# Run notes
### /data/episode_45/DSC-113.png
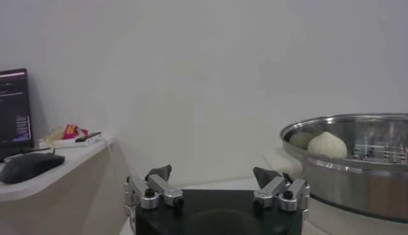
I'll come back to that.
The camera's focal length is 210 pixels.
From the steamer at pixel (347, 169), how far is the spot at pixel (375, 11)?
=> 575mm
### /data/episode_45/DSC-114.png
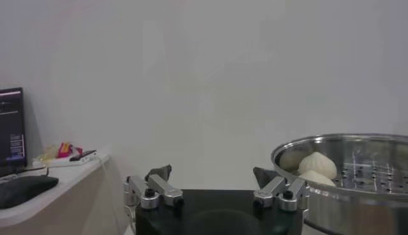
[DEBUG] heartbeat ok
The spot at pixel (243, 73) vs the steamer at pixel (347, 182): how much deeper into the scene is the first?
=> 221mm
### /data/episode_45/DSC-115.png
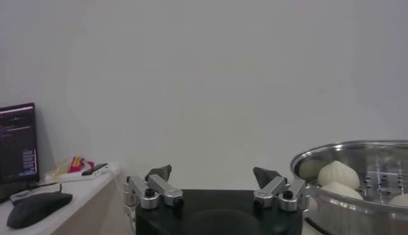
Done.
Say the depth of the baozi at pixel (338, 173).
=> 426mm
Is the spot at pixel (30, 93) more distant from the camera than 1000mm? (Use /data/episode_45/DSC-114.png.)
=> Nope
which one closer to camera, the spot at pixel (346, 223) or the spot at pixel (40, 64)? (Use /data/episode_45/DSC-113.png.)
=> The spot at pixel (346, 223)
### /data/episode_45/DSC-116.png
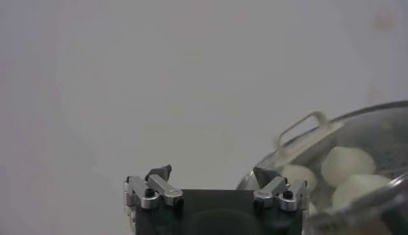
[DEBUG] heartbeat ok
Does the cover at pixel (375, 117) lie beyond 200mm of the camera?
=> Yep
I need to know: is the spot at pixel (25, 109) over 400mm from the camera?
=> Yep
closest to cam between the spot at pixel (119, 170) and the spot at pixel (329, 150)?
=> The spot at pixel (329, 150)
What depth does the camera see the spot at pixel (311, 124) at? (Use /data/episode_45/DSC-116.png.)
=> 615mm
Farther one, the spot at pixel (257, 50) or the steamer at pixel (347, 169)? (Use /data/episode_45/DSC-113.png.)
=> The spot at pixel (257, 50)
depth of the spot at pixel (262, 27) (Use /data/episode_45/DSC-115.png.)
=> 624mm
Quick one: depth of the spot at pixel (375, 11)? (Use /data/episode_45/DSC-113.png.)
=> 589mm
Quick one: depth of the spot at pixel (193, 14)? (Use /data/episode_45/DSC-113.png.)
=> 623mm
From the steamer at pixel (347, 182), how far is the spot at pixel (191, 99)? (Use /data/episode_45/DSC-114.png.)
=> 461mm
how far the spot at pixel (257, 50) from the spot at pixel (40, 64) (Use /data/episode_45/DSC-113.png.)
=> 696mm
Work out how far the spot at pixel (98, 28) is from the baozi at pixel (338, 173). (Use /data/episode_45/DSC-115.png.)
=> 763mm
